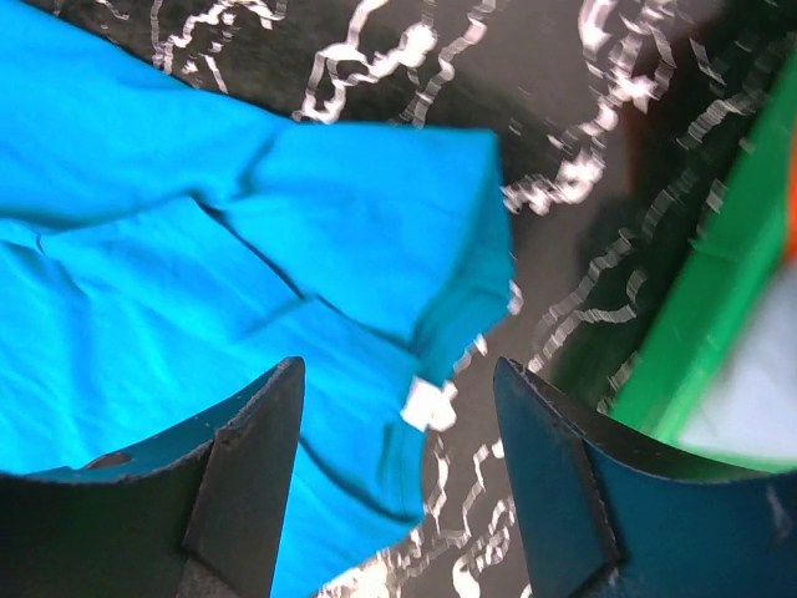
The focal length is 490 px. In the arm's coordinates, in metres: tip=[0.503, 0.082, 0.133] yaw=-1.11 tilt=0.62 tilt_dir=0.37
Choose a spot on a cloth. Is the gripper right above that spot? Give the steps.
Cloth: at (194, 237)
Going straight down, the gripper lands at: (387, 292)
Offset right in the picture ~ -0.096 m
Offset up in the picture ~ 0.029 m
Picture right, in the arm's axes = (cos(yaw), sin(yaw)) = (cos(-1.11), sin(-1.11)) = (0.445, -0.896)
Picture up, in the arm's axes = (-sin(yaw), cos(yaw)) = (0.896, 0.445)
Move = offset right * picture right + offset up * picture up = -0.096 * (0.445, -0.896) + 0.029 * (0.896, 0.445) = (-0.017, 0.099) m
New position = tip + move = (0.503, 0.082) + (-0.017, 0.099) = (0.486, 0.181) m
Distance to move = sqrt((-0.017)**2 + 0.099**2) = 0.100 m
Lined up (within 0.02 m)? 0.100 >= 0.02, so no
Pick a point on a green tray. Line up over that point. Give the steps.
Green tray: at (731, 262)
Going straight down, the gripper lands at: (387, 292)
Offset right in the picture ~ 0.163 m
Offset up in the picture ~ 0.016 m
Picture right, in the arm's axes = (cos(yaw), sin(yaw)) = (cos(-1.11), sin(-1.11)) = (0.445, -0.896)
Picture up, in the arm's axes = (-sin(yaw), cos(yaw)) = (0.896, 0.445)
Move = offset right * picture right + offset up * picture up = 0.163 * (0.445, -0.896) + 0.016 * (0.896, 0.445) = (0.087, -0.139) m
New position = tip + move = (0.503, 0.082) + (0.087, -0.139) = (0.590, -0.057) m
Distance to move = sqrt(0.087**2 + (-0.139)**2) = 0.164 m
Lined up already (within 0.02 m)? 0.164 >= 0.02, so no
